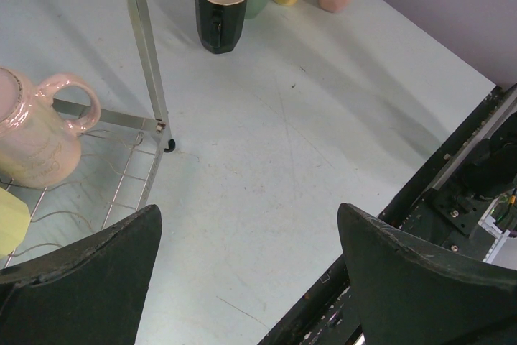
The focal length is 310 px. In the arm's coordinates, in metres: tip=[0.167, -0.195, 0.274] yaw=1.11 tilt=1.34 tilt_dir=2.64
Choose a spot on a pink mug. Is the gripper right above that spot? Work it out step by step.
Pink mug: pixel (4, 125)
Where the gripper would land: (219, 282)
Offset right in the picture ≈ -0.200 m
Offset up in the picture ≈ 0.107 m
Picture right, in the arm's axes = (cos(yaw), sin(yaw)) = (cos(1.11), sin(1.11)) = (0.445, 0.896)
Picture up, in the arm's axes = (-sin(yaw), cos(yaw)) = (-0.896, 0.445)
Move = offset right × picture right + offset up × picture up = -0.200 × (0.445, 0.896) + 0.107 × (-0.896, 0.445) = (-0.185, -0.132) m
Goal = tip + move = (0.167, -0.195) + (-0.185, -0.132) = (-0.018, -0.327) m
Distance to move = √((-0.185)² + (-0.132)²) = 0.227 m
Lined up (within 0.02 m)? 0.227 ≥ 0.02, so no
